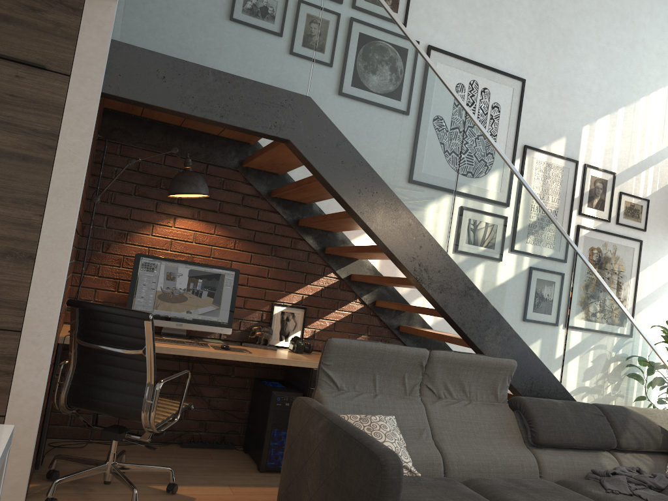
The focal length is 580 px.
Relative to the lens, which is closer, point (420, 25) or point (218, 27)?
point (218, 27)

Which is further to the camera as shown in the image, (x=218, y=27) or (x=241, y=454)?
(x=241, y=454)

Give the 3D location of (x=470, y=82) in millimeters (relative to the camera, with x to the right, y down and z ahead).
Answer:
(1194, -1468, 5055)

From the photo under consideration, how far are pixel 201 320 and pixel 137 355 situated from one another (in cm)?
110

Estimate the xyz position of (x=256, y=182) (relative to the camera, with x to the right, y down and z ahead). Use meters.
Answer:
(-0.58, -0.50, 4.31)

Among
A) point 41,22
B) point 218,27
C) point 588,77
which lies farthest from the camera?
point 588,77

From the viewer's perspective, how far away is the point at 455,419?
3.29 meters

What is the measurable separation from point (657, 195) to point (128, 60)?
5373mm

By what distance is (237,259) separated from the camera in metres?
4.26

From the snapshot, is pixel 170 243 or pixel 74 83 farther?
pixel 170 243

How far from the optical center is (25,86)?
2.52 m

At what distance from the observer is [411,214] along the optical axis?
345cm

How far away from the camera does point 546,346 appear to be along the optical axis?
3895 mm

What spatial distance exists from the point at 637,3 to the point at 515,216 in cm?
362

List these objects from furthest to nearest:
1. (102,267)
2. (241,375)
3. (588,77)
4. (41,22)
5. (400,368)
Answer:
(588,77) > (241,375) > (102,267) > (400,368) > (41,22)

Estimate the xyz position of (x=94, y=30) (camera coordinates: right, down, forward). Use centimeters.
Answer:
(-109, -100, 263)

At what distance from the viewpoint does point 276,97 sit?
3.13 m

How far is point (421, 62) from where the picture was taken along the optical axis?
353 cm

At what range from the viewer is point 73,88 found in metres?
2.60

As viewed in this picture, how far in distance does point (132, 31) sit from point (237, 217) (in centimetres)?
165

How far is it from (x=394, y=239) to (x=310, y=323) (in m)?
1.36

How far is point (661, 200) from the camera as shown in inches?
236

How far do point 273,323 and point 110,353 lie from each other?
157 cm
